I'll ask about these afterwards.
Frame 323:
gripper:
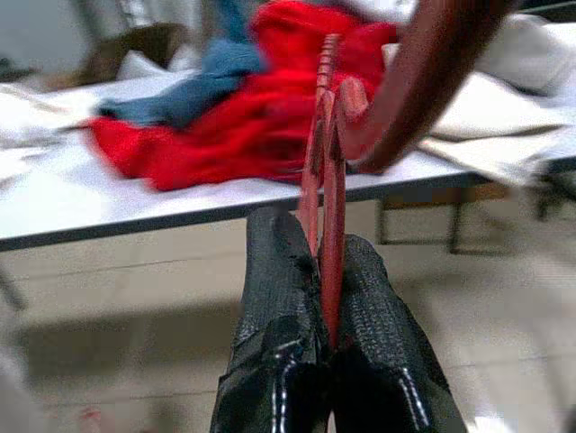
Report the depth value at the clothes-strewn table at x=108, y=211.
approximately 36.8 cm
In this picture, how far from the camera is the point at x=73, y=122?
approximately 63.7 cm
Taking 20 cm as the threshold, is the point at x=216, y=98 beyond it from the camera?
yes
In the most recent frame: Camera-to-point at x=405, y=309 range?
approximately 6.5 cm
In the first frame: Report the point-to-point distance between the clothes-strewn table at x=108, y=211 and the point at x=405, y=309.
approximately 36.5 cm
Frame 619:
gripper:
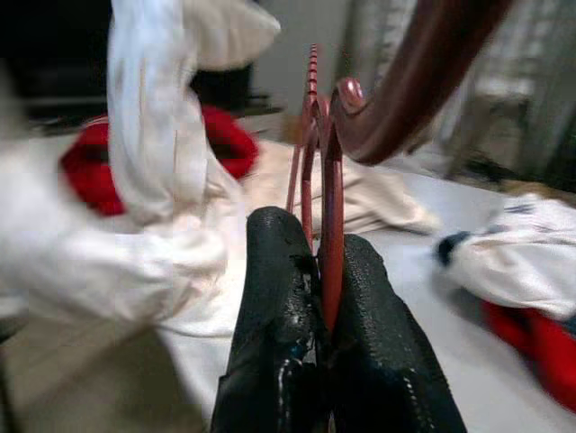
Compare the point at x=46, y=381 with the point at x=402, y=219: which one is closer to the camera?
the point at x=402, y=219
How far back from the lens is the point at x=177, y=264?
approximately 29.3 cm
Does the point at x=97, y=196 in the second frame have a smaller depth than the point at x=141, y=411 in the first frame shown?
yes
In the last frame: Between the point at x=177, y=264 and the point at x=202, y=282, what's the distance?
approximately 3.3 cm
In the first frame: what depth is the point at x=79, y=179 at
approximately 44.8 cm
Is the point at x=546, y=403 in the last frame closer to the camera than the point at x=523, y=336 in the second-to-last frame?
yes
